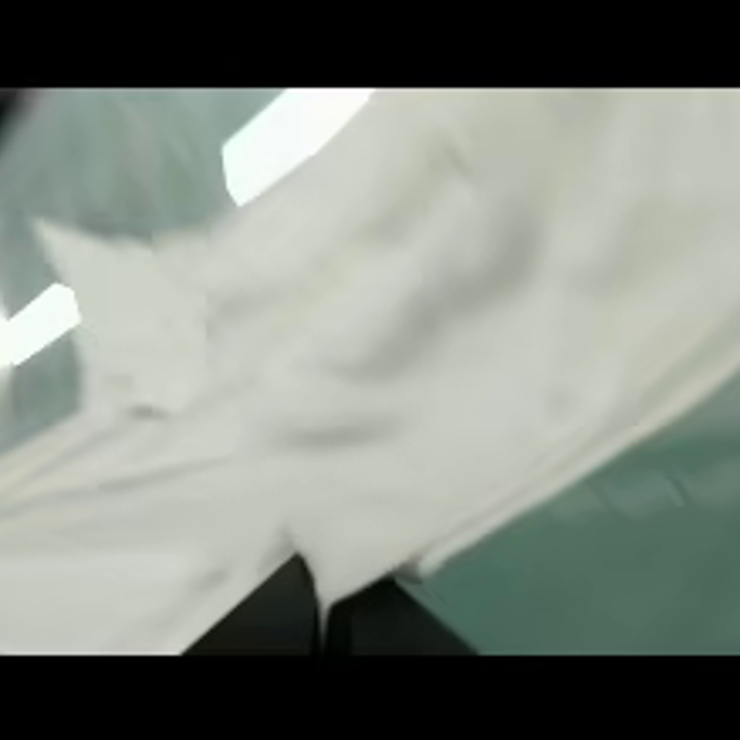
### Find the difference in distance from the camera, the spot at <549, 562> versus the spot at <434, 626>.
22.5 cm farther.

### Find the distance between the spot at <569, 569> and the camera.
The depth is 35.9 cm.

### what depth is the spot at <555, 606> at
About 36.2 cm.

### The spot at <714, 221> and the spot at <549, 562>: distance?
That's roughly 16.4 cm.

